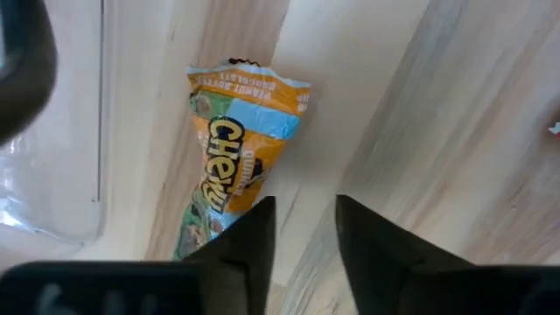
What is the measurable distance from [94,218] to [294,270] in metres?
0.117

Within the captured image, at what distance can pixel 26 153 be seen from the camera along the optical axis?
0.154 metres

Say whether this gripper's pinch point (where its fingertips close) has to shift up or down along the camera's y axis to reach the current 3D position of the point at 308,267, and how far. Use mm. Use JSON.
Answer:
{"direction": "down", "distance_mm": 34}

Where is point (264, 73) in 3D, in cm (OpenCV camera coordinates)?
(-0.5, -2.7, 8.7)

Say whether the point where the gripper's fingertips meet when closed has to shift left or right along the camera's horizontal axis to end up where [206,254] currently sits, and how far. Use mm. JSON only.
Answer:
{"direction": "left", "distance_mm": 27}

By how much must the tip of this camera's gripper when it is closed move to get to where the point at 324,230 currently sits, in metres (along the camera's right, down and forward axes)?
(0.009, 0.013, 0.020)

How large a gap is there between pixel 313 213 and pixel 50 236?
168 mm

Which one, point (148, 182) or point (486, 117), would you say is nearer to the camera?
point (486, 117)

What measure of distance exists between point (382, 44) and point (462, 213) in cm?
7.4

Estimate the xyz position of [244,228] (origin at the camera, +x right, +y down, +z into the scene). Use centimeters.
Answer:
(-1.0, 1.8, 7.6)

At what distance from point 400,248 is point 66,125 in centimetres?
16.0

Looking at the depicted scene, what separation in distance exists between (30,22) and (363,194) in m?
0.156

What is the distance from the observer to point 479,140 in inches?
4.01

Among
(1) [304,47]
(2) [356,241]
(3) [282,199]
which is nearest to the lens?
(2) [356,241]

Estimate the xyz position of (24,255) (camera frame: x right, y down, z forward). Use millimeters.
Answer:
(-173, 63, 188)

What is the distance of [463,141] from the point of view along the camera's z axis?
0.103 meters

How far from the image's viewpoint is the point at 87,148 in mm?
143

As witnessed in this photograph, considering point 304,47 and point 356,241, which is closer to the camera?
point 356,241

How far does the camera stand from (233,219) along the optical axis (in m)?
0.102

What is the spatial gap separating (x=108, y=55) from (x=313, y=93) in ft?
0.298

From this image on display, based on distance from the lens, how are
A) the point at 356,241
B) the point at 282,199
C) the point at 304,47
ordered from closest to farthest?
the point at 356,241 → the point at 304,47 → the point at 282,199

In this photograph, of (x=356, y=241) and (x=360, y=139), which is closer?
(x=356, y=241)

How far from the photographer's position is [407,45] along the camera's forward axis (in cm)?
9.6

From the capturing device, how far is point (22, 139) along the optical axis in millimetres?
151

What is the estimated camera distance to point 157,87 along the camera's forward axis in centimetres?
12.3

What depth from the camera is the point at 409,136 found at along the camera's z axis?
0.107 metres

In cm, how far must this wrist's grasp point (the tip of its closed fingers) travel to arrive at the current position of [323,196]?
1.7
